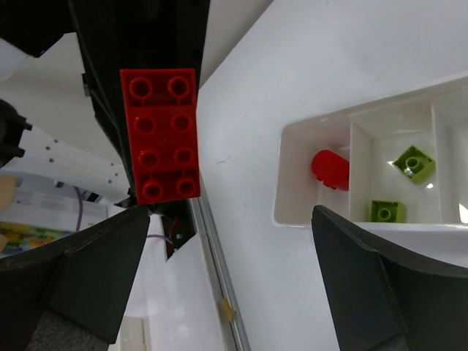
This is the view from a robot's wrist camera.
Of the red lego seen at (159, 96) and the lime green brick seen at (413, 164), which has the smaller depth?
red lego
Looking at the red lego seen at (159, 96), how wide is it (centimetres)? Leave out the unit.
3.0
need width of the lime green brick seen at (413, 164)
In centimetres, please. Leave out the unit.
3.7
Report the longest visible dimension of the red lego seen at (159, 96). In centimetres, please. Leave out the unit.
6.0
